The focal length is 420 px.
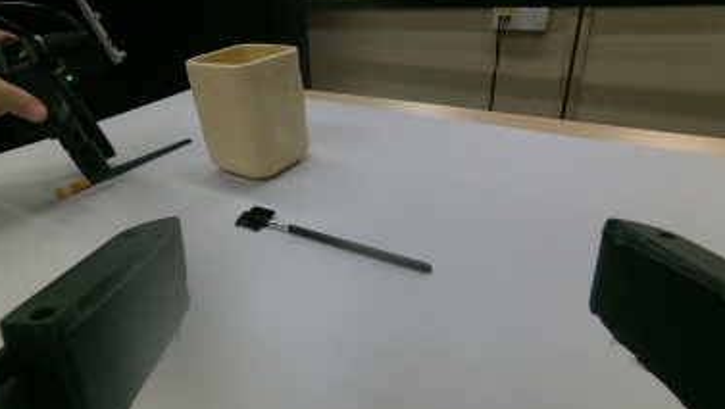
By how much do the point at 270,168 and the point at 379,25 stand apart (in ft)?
4.501

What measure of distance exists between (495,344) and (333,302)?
0.307 ft

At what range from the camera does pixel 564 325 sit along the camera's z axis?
22.6cm

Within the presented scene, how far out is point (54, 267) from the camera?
11.72 inches

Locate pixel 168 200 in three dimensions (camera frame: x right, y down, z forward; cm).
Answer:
(-17.9, -0.4, 37.6)

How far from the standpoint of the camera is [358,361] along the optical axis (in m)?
0.214

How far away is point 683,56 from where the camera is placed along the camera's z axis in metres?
1.225

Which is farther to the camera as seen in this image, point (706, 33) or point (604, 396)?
point (706, 33)

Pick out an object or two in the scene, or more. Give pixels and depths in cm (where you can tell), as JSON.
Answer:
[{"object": "cup", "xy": [250, 108], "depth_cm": 35.4}, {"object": "pale-tipped brush", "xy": [118, 169]}, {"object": "black brush", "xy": [331, 239], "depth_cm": 30.2}]

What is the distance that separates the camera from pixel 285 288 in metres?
0.265

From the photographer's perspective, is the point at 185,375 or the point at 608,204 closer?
the point at 185,375

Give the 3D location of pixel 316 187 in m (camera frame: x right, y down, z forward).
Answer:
(-0.042, -0.016, 0.379)

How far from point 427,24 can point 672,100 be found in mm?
809

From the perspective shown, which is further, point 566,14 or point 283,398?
point 566,14

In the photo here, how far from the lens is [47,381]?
53 millimetres

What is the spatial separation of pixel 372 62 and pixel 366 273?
5.027 feet

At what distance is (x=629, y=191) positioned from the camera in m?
0.336

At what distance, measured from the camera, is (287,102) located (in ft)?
1.253
